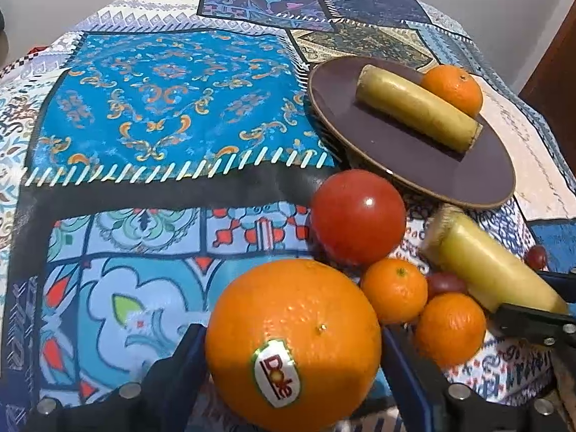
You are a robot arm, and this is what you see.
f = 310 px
For a two-finger grasp, how wide is the tomato near (358, 212)?
48 mm
what is distance of the small dark red fruit near (537, 255) to the camera
186 mm
Could you tell me how far apart the small dark red fruit near (537, 255) and the large orange near (294, 339) really are?
211 mm
